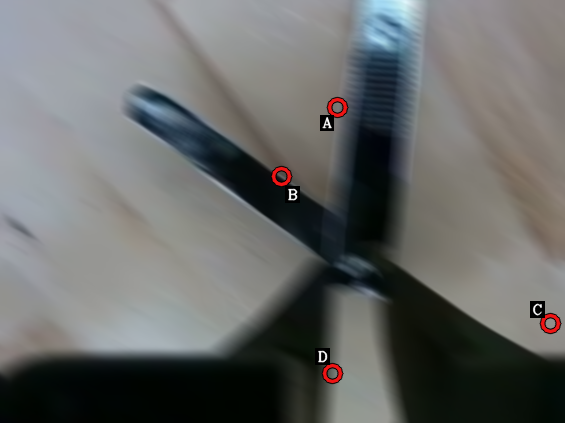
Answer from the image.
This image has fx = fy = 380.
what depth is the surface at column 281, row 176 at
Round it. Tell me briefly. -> I'd estimate 0.10 meters.
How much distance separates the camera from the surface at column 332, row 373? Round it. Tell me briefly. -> Roughly 0.12 meters.
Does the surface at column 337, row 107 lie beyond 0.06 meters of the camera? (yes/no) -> Yes
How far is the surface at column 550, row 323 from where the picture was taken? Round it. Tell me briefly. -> Depth: 0.11 meters.
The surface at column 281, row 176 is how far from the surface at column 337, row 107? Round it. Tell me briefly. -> Estimated: 0.02 meters.
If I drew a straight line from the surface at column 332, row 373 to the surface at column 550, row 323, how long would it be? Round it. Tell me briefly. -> It's about 0.07 meters.
